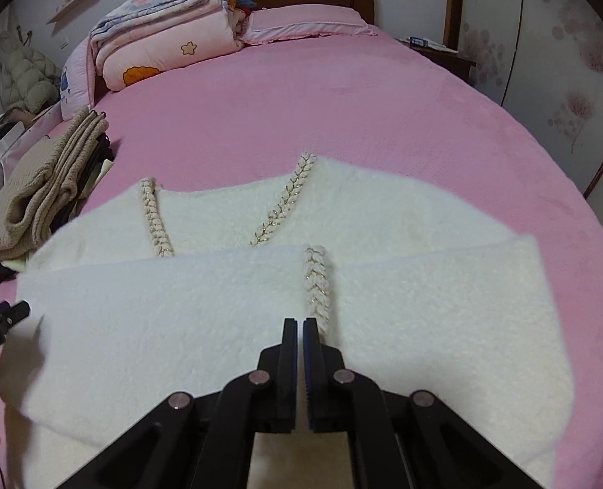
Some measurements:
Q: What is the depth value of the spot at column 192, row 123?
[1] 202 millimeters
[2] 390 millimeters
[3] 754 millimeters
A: 2
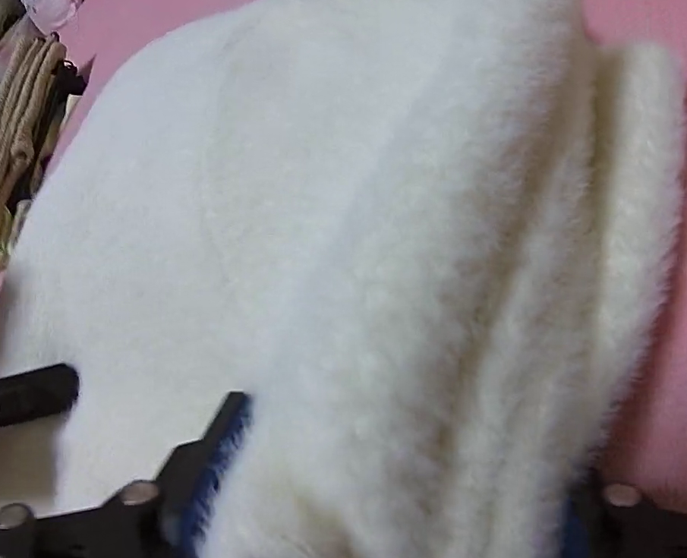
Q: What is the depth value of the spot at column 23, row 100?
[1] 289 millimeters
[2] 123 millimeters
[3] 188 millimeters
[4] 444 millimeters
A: 4
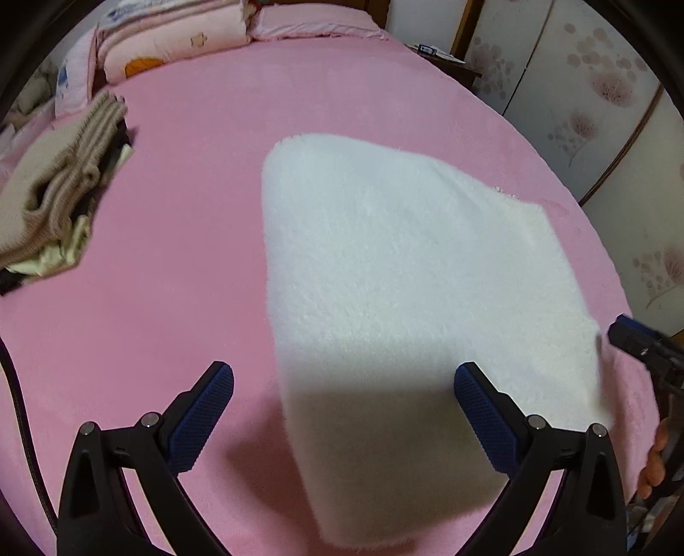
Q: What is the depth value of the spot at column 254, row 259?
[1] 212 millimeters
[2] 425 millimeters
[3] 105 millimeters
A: 1
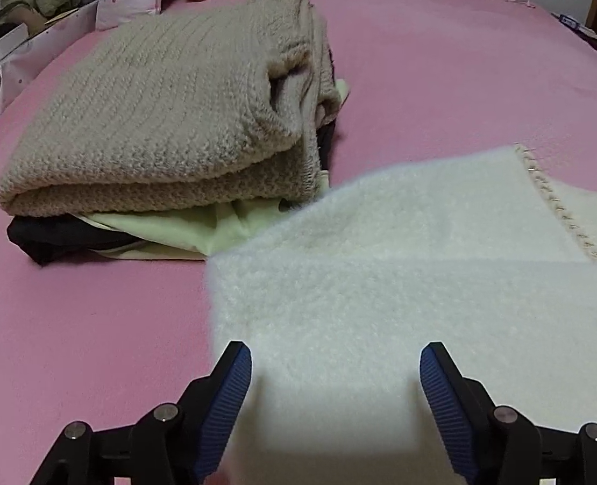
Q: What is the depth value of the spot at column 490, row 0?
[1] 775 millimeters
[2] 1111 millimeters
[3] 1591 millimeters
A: 1
